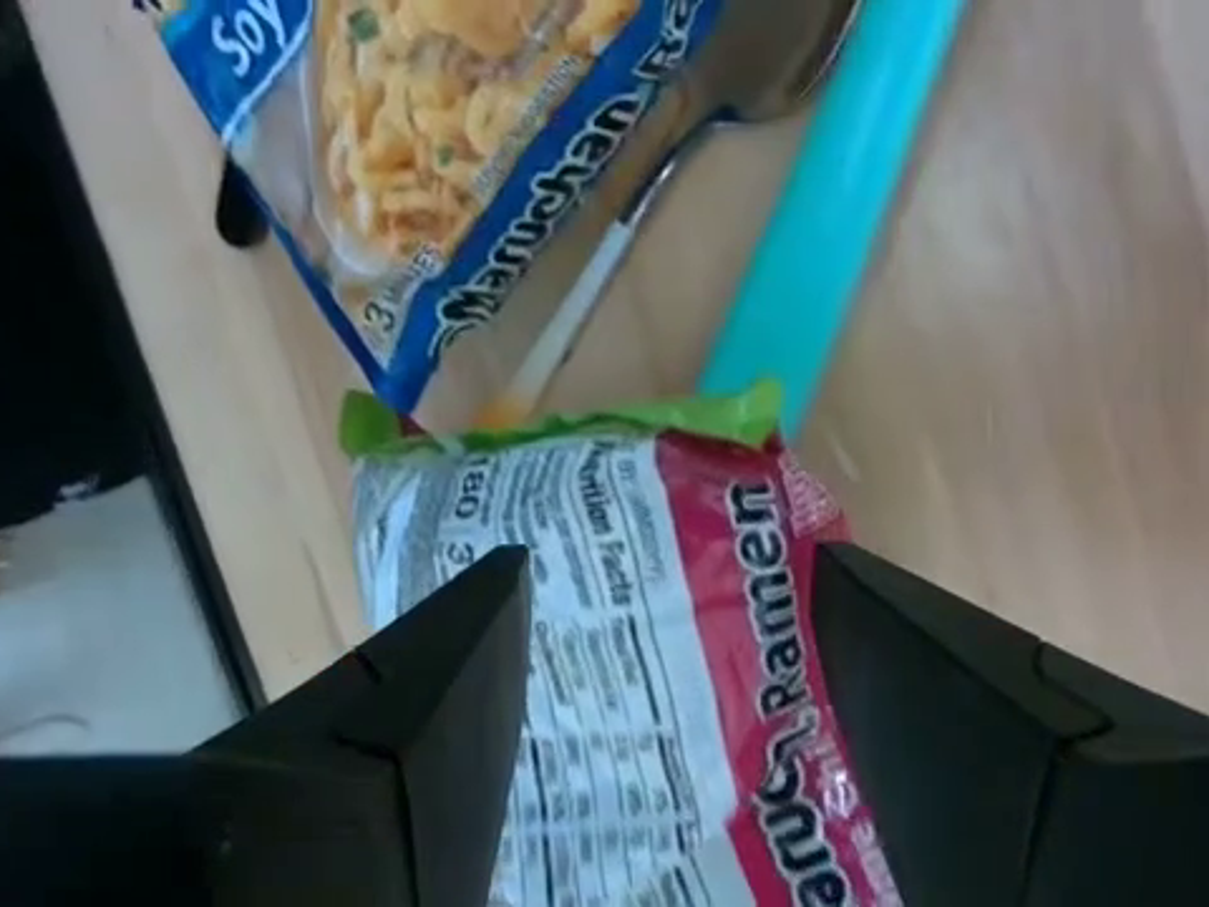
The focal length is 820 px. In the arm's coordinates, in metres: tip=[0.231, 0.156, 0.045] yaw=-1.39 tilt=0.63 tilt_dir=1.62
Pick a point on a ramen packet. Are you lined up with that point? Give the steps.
Ramen packet: at (421, 117)
Where the gripper would land if it went straight down: (722, 565)
Gap right in the picture ≈ -0.050 m
Gap up in the picture ≈ 0.062 m
Picture right, in the arm's axes = (cos(yaw), sin(yaw)) = (cos(-1.39), sin(-1.39)) = (0.180, -0.984)
Picture up, in the arm's axes = (-sin(yaw), cos(yaw)) = (0.984, 0.180)
Move = gap right × picture right + gap up × picture up = -0.050 × (0.180, -0.984) + 0.062 × (0.984, 0.180) = (0.052, 0.060) m
Target = tip + move = (0.231, 0.156) + (0.052, 0.060) = (0.283, 0.216) m
Distance to move = √(0.052² + 0.060²) = 0.079 m
Lined up (within 0.02 m)? 0.079 ≥ 0.02, so no
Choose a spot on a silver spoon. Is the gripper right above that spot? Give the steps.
Silver spoon: at (751, 76)
Where the gripper would land if it went straight down: (722, 565)
Gap right in the picture ≈ -0.019 m, after correcting for the viewing angle (in raw pixels, the point is right of the landing spot)
Gap up in the picture ≈ 0.070 m
Picture right, in the arm's axes = (cos(yaw), sin(yaw)) = (cos(-1.39), sin(-1.39)) = (0.180, -0.984)
Picture up, in the arm's axes = (-sin(yaw), cos(yaw)) = (0.984, 0.180)
Move = gap right × picture right + gap up × picture up = -0.019 × (0.180, -0.984) + 0.070 × (0.984, 0.180) = (0.065, 0.031) m
Target = tip + move = (0.231, 0.156) + (0.065, 0.031) = (0.296, 0.187) m
Distance to move = √(0.065² + 0.031²) = 0.072 m
Lined up (within 0.02 m)? 0.072 ≥ 0.02, so no
